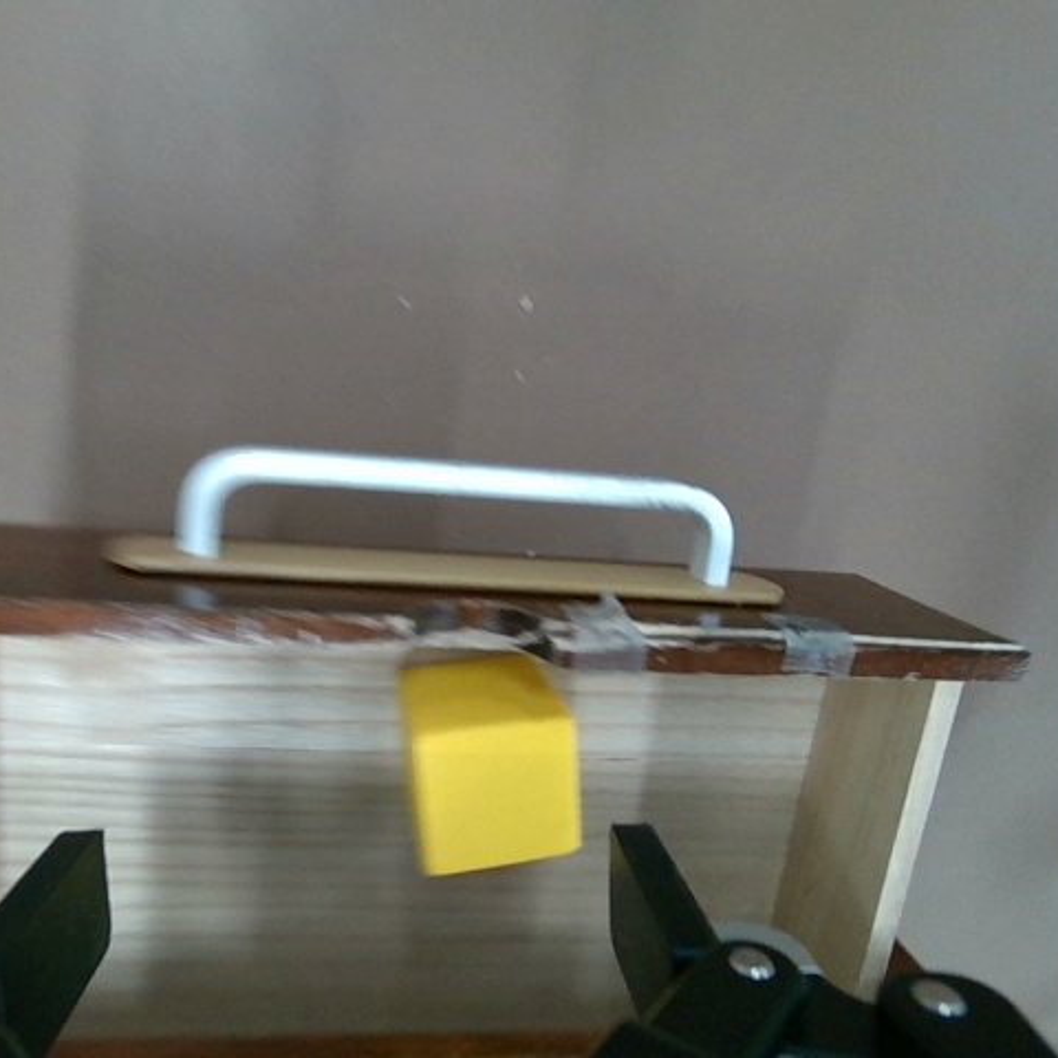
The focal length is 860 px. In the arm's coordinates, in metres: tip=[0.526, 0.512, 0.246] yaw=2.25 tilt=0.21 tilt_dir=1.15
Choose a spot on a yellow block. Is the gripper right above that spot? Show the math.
Yellow block: at (488, 726)
Going straight down, the gripper lands at: (335, 505)
Offset right in the picture ~ 0.037 m
Offset up in the picture ~ -0.015 m
Picture right, in the arm's axes = (cos(yaw), sin(yaw)) = (cos(2.25), sin(2.25)) = (-0.628, 0.778)
Picture up, in the arm's axes = (-sin(yaw), cos(yaw)) = (-0.778, -0.628)
Move = offset right * picture right + offset up * picture up = 0.037 * (-0.628, 0.778) + (-0.015) * (-0.778, -0.628) = (-0.012, 0.038) m
New position = tip + move = (0.526, 0.512) + (-0.012, 0.038) = (0.514, 0.550) m
Length of the move = sqrt((-0.012)**2 + 0.038**2) = 0.040 m
Lined up (within 0.02 m)? 0.040 >= 0.02, so no
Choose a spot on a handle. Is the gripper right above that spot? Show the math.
Handle: at (223, 472)
Going straight down, the gripper lands at: (335, 505)
Offset right in the picture ~ -0.032 m
Offset up in the picture ~ 0.051 m
Picture right, in the arm's axes = (cos(yaw), sin(yaw)) = (cos(2.25), sin(2.25)) = (-0.628, 0.778)
Picture up, in the arm's axes = (-sin(yaw), cos(yaw)) = (-0.778, -0.628)
Move = offset right * picture right + offset up * picture up = -0.032 * (-0.628, 0.778) + 0.051 * (-0.778, -0.628) = (-0.020, -0.057) m
New position = tip + move = (0.526, 0.512) + (-0.020, -0.057) = (0.506, 0.455) m
Length of the move = sqrt((-0.020)**2 + (-0.057)**2) = 0.060 m
Lined up (within 0.02 m)? 0.060 >= 0.02, so no
